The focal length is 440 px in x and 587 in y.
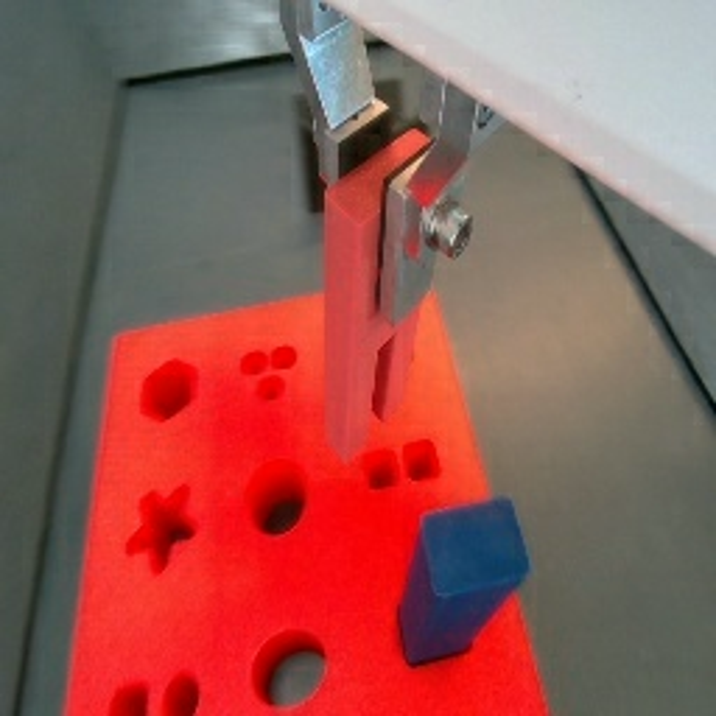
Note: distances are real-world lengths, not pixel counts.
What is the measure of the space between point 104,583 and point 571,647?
0.27 meters

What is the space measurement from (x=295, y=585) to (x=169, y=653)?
0.220 feet

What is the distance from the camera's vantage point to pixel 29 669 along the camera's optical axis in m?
0.26

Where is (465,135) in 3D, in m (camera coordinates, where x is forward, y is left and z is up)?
(0.105, -0.028, 0.041)

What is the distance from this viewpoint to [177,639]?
0.22 metres

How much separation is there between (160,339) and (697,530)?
1.245ft

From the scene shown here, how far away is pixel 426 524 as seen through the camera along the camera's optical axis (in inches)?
5.76

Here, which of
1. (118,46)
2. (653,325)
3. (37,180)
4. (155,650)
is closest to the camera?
(155,650)

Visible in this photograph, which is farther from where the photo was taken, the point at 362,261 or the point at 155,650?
the point at 155,650

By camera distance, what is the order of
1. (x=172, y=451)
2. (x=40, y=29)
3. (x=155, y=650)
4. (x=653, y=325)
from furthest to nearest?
(x=40, y=29), (x=653, y=325), (x=172, y=451), (x=155, y=650)

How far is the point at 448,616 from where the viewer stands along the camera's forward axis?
15.6cm

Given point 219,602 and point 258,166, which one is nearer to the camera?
point 219,602

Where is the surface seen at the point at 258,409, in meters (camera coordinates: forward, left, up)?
(0.281, 0.058, -0.023)

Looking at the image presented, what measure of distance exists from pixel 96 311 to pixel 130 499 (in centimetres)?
18.6

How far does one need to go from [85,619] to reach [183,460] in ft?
0.26

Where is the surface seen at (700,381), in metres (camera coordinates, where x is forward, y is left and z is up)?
(0.343, -0.278, -0.012)

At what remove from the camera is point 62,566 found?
0.945ft

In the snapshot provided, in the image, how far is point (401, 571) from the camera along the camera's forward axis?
0.24 metres

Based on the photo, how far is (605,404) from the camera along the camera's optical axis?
336mm

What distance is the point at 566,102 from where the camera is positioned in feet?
0.22

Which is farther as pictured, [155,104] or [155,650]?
[155,104]

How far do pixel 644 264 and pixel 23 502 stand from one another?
0.51 meters

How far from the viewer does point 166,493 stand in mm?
257
